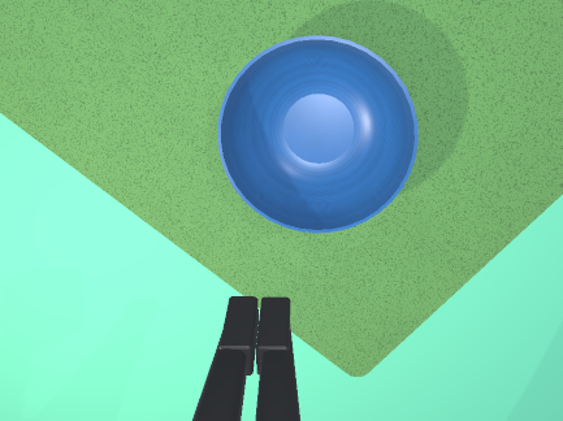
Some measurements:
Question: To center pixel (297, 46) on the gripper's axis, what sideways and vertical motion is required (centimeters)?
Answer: Right: 0.9 centimetres, up: 2.2 centimetres

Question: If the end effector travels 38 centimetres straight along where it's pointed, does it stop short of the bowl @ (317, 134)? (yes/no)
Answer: No

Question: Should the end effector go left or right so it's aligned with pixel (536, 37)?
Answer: Right

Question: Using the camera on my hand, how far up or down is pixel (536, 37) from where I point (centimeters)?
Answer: Up: 2.6 centimetres

